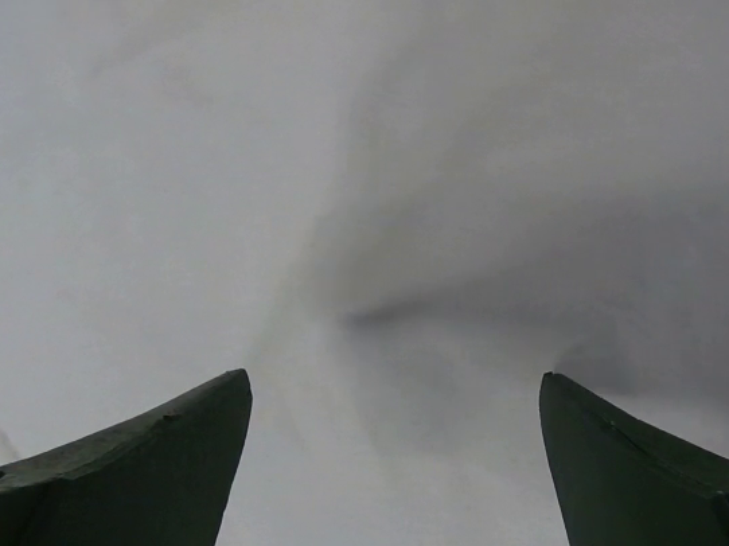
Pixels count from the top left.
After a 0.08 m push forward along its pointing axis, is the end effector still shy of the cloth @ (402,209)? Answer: No
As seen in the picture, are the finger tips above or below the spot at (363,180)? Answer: Below
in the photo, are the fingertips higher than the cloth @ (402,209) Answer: No
